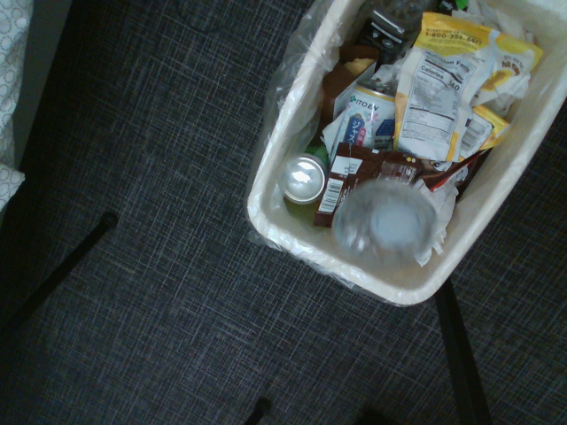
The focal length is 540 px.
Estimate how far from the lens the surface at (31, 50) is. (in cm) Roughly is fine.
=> 107cm
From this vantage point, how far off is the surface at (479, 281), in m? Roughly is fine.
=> 1.08m
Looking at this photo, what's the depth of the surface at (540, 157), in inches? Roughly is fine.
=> 39in
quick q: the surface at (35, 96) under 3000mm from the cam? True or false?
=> true
